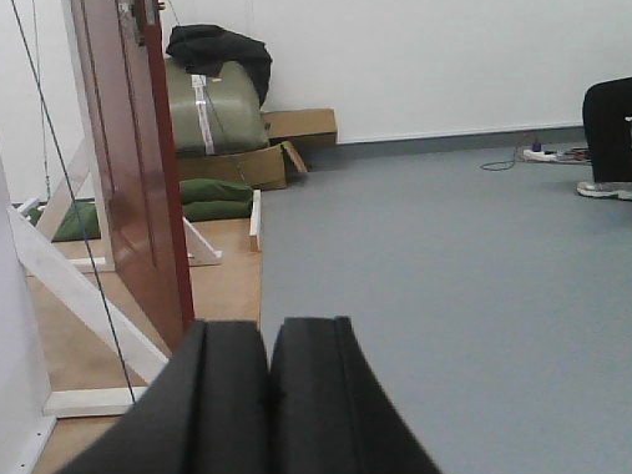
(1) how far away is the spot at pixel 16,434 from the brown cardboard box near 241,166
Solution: 219cm.
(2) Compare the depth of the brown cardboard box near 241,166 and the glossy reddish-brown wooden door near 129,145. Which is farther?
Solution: The brown cardboard box.
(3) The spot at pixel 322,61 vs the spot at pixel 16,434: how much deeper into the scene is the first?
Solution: 240cm.
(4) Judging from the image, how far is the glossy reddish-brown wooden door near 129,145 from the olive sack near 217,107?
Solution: 160cm.
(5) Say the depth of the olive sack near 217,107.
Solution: 334cm.
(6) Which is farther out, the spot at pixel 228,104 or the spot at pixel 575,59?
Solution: The spot at pixel 575,59.
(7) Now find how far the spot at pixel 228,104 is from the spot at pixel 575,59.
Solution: 218cm.
